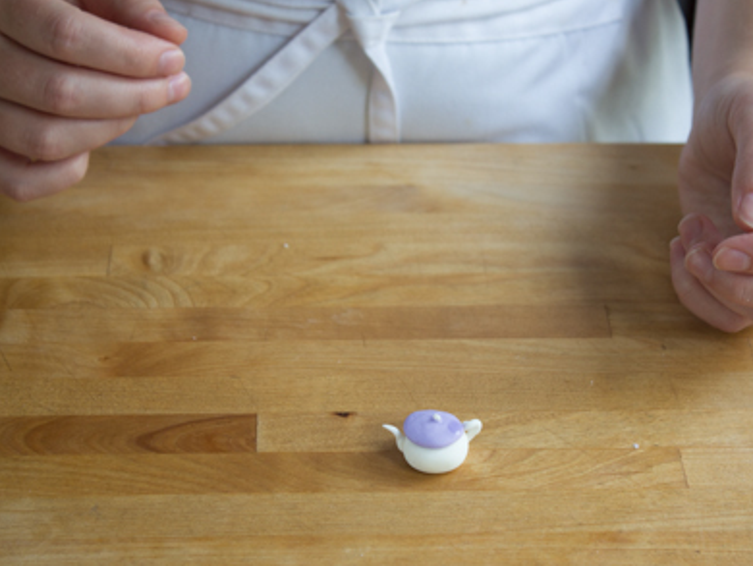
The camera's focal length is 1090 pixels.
Question: Camera distance of the miniature teapot? A rough figure will do.
Answer: Approx. 37 cm.

Question: Say the depth of the purple teapot lid. A rough figure will do.
Answer: Approx. 38 cm.

Question: Need to know if the spot at pixel (719, 169) is further from the camera than the spot at pixel (147, 478). True or false?
Answer: True.

Question: How far is the spot at pixel (709, 317) located from the purple teapot lid near (433, 427)? A rough figure will do.
Answer: Approx. 13 cm.

Question: What distance is the spot at pixel (211, 396) from the camera at? A rough figure will do.
Answer: Approx. 40 cm.

Question: I want to know how far the spot at pixel (709, 317) is from the camera. A rough figure will do.
Answer: Approx. 43 cm.

Question: Give an estimate of the distance between the spot at pixel (211, 396) and the miniature teapot near (435, 441). A rough figure will do.
Answer: Approx. 9 cm.

